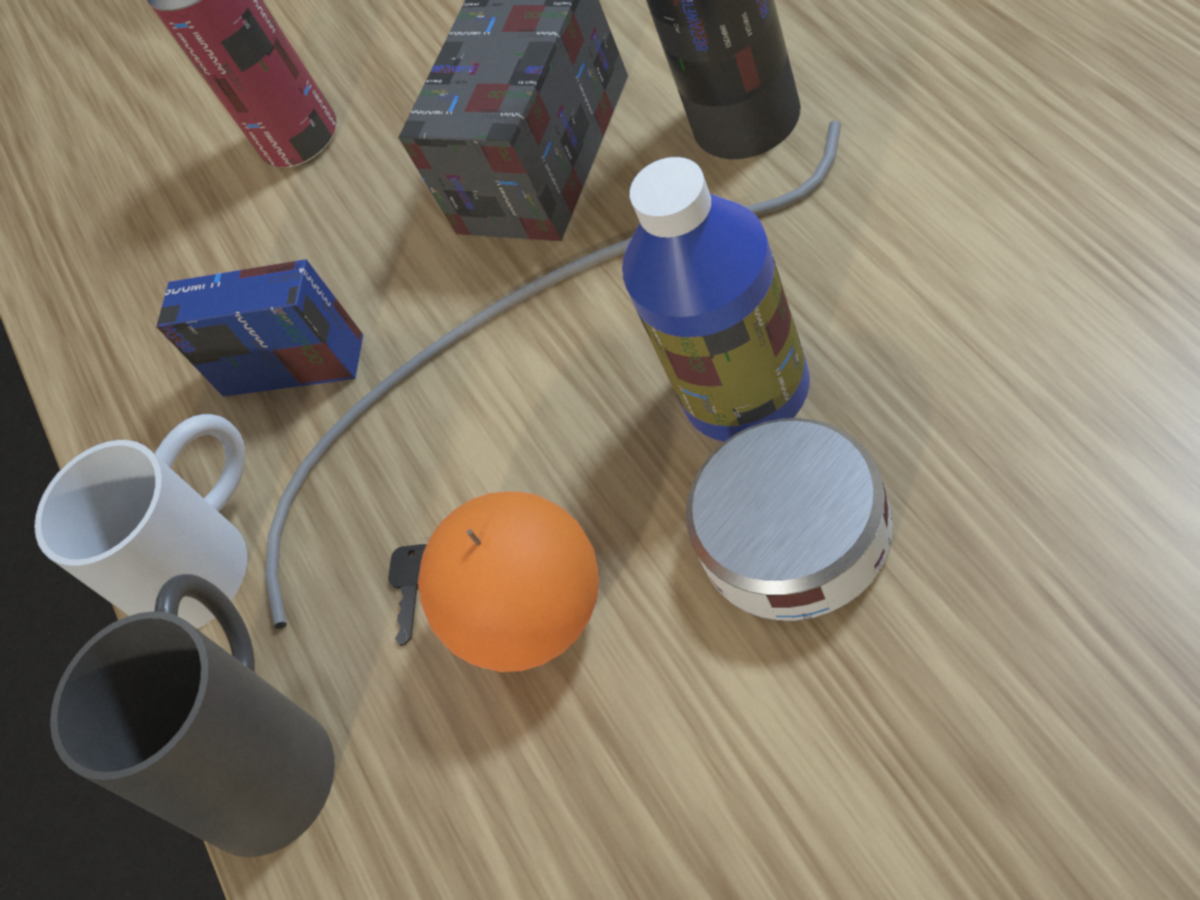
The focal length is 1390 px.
For this image, determine the depth of the box at (261, 328). In millimeters, please. Just the number.
Answer:
706
What is the depth value of the point at (583, 35)? In millimeters, please. Just the number.
Answer:
741
If I'm looking through this camera, how far away is the mug at (227, 745)? In millimeters, please. Just the number.
Answer:
549
Can you tell how far the key at (407, 584) is from the camera? In millimeters, please. Just the number.
Answer:
660
From where the camera stands, is the point at (783, 492) or the point at (499, 48) closer?
Answer:
point at (783, 492)
Tell me the distance between the mug at (227, 745) and the key at (407, 584). In millimeters, please. Just the number.
Answer:
135
